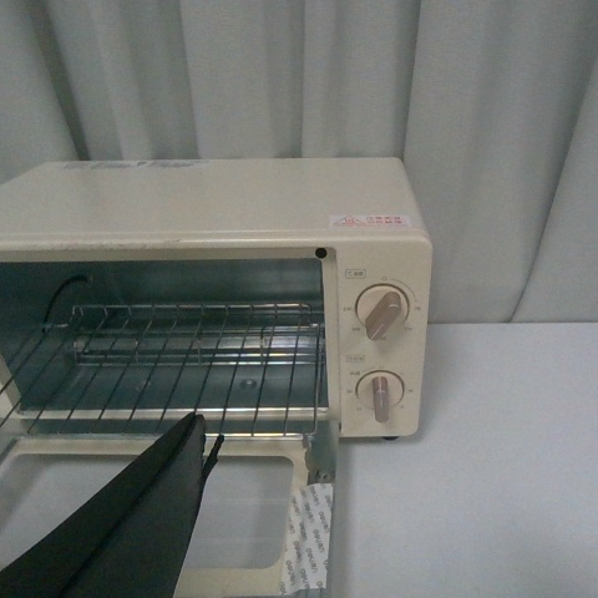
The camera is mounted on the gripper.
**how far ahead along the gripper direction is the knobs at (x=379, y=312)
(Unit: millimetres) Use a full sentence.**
Projected onto the approach axis, the distance from the fingertips to the knobs at (x=379, y=312) comes to 210 mm.

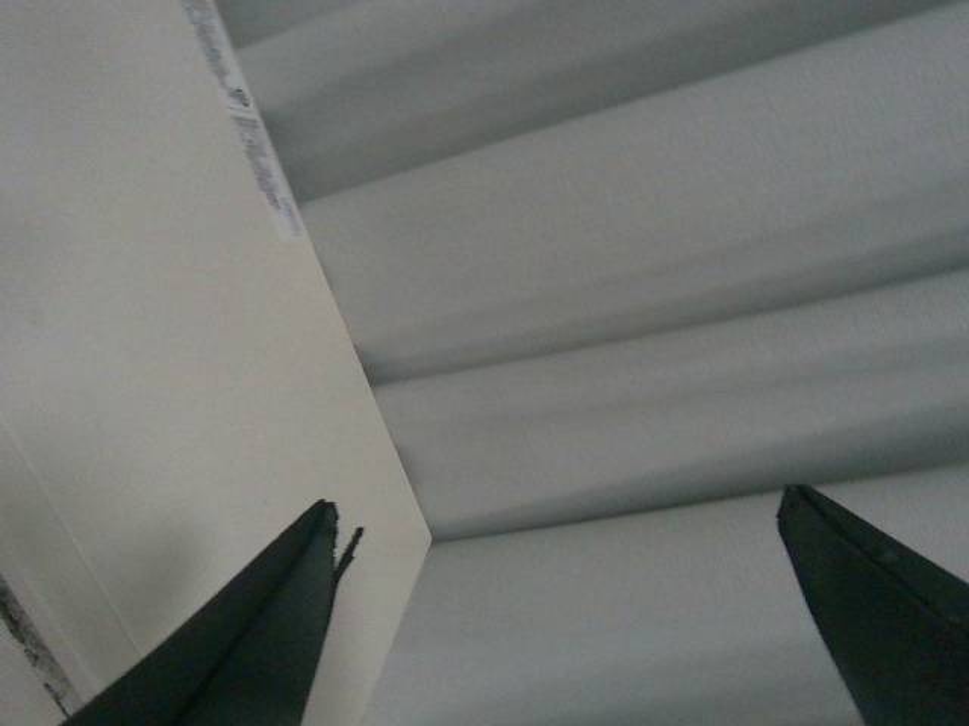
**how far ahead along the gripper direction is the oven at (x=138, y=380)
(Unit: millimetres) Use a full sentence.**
Projected onto the approach axis, the distance from the fingertips to the oven at (x=138, y=380) comes to 74 mm.

